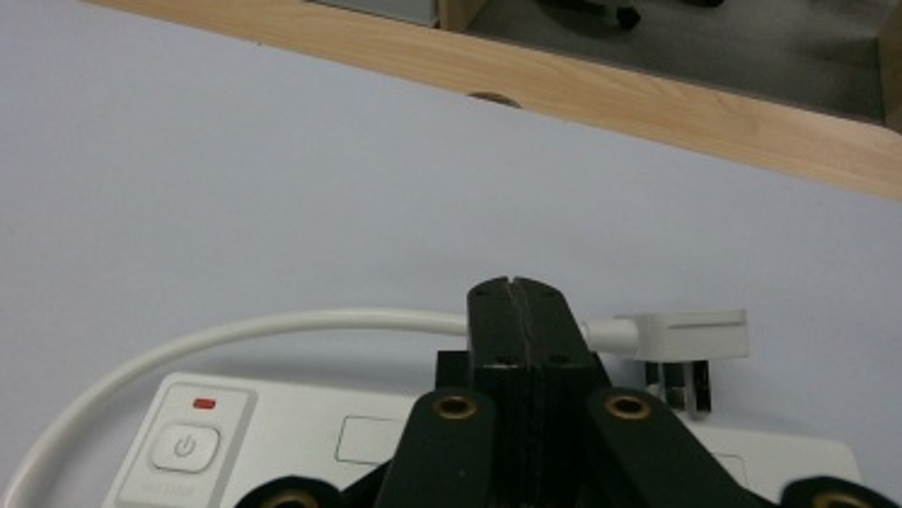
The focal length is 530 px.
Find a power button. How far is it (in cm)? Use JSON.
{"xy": [187, 441], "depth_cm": 15.3}
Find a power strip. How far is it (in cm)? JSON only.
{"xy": [233, 431], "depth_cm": 15.5}
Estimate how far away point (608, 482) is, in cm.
6.4
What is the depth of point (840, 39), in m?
1.611
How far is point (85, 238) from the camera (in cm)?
23.5
